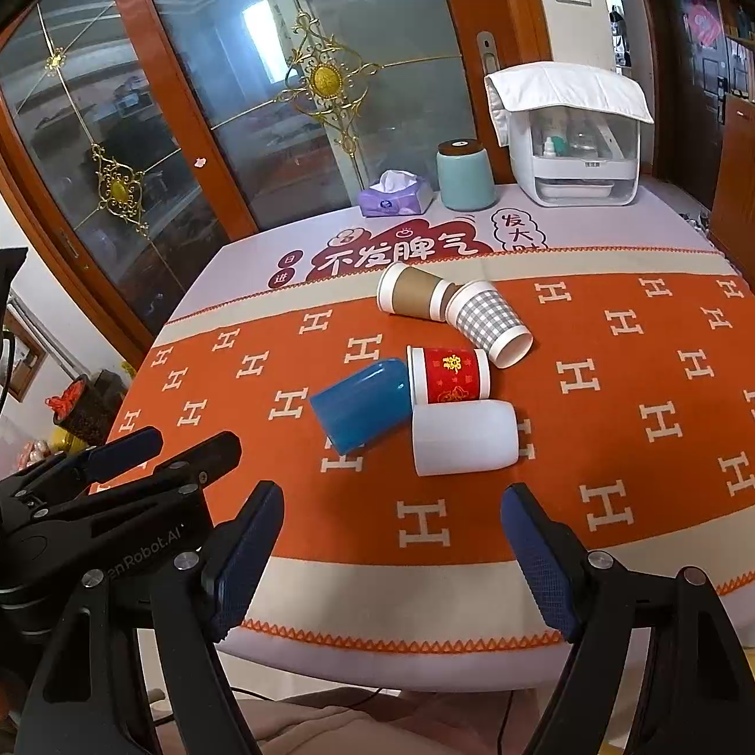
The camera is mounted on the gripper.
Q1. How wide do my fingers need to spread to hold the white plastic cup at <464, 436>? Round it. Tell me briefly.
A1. Probably around 0.06 m.

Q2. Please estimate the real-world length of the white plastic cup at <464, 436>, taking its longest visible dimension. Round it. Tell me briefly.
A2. My estimate is 0.09 m.

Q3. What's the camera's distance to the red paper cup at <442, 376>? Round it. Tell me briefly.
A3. Close to 0.34 m.

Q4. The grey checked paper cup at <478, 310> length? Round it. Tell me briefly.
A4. I make the grey checked paper cup at <478, 310> about 0.11 m.

